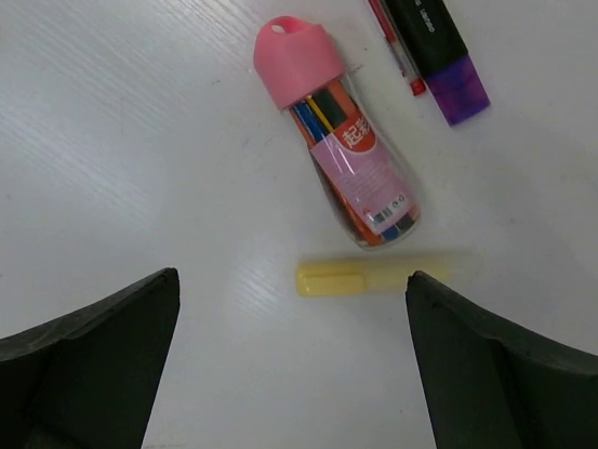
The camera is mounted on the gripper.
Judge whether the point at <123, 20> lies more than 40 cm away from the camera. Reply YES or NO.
NO
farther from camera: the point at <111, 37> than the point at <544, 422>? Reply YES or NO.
YES
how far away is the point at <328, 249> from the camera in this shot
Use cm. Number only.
28.6
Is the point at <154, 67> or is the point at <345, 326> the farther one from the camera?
point at <345, 326>
